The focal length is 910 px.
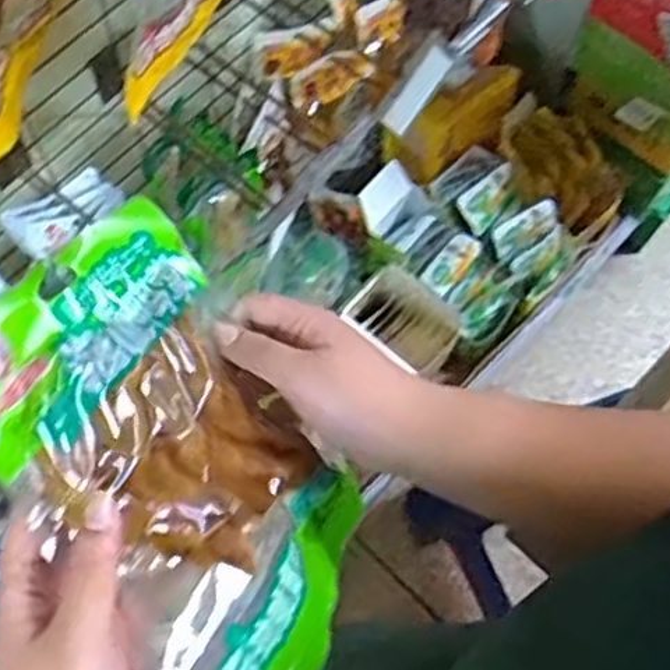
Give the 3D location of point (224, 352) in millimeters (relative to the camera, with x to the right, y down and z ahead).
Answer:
(-57, 8, 456)

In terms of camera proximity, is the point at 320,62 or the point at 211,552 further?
the point at 320,62

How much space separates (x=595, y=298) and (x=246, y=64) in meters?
0.948

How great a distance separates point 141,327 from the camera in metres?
0.420

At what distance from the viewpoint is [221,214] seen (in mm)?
758

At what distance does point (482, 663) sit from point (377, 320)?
0.968 meters

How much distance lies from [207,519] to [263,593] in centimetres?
4.3

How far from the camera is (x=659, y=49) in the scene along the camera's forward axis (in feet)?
3.593

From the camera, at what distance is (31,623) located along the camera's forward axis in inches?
13.47

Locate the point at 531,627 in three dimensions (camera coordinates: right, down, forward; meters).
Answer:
(0.063, 0.096, 0.323)

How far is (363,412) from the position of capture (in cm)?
44.0

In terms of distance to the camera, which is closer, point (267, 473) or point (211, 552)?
point (211, 552)

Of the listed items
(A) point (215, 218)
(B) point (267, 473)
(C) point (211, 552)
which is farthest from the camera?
(A) point (215, 218)

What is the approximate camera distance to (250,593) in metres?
0.407

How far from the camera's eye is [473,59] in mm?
953

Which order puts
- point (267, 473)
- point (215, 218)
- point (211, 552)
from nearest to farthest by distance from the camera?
point (211, 552)
point (267, 473)
point (215, 218)

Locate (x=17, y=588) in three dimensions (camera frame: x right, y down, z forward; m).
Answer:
(-0.124, 0.098, 0.352)

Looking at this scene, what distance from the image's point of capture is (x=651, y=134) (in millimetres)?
1239

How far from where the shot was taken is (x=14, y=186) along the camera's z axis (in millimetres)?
719

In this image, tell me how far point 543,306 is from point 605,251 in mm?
176

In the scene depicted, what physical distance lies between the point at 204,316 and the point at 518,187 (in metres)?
0.857

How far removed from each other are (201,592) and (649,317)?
1.314 m
